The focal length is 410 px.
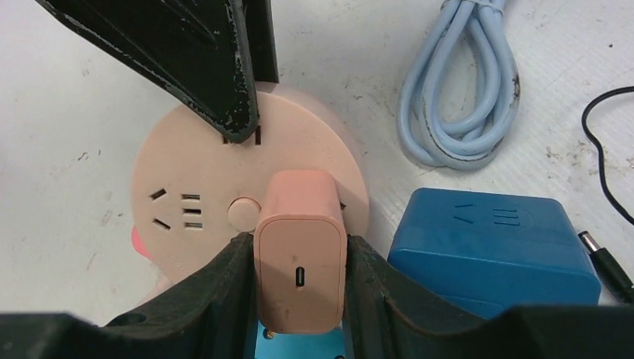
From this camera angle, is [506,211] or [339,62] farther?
[339,62]

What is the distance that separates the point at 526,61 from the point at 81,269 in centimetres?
30.2

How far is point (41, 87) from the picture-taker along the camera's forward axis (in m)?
0.350

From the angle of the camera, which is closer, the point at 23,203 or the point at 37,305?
the point at 37,305

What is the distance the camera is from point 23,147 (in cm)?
32.6

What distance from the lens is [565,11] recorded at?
233 millimetres

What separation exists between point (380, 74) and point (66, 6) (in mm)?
174

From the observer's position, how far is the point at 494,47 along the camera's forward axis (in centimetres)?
21.2

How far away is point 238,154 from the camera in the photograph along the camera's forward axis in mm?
157

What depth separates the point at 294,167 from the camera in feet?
0.512

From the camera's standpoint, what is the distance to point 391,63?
253 millimetres

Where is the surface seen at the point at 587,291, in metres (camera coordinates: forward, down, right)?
(0.112, 0.031, 0.075)

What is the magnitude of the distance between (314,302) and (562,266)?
0.237 feet

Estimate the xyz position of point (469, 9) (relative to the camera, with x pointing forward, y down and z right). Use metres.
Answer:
(0.223, -0.092, 0.083)

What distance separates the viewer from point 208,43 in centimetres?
13.5

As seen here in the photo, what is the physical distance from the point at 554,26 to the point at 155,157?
0.735 ft

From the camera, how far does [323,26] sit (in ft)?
0.920

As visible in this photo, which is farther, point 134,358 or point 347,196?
point 347,196

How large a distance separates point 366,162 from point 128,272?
163mm

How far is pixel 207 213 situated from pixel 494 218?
4.33 inches

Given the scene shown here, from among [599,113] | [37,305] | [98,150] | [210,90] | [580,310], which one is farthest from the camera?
[98,150]

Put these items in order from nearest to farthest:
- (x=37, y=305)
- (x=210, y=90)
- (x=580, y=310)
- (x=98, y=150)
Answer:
(x=580, y=310), (x=210, y=90), (x=37, y=305), (x=98, y=150)

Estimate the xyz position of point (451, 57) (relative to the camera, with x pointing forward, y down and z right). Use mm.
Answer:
(242, -72, 79)
